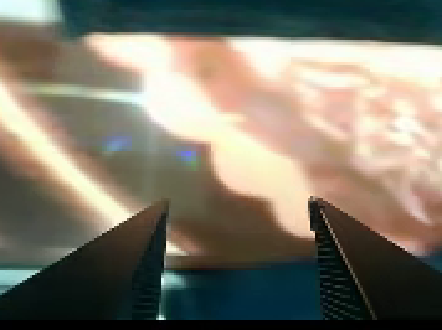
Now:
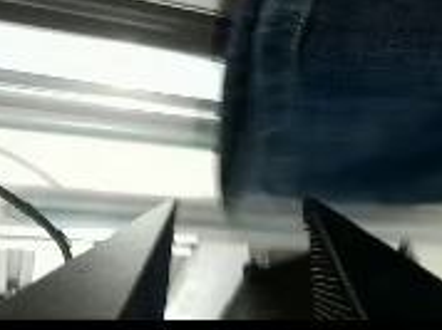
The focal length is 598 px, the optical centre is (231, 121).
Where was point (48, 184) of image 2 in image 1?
out of view
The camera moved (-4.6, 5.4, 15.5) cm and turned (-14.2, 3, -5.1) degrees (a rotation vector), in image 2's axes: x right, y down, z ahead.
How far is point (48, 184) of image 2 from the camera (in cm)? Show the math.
Match in image 1: out of view, so can't triangulate
Depth ≈ 31.8 cm
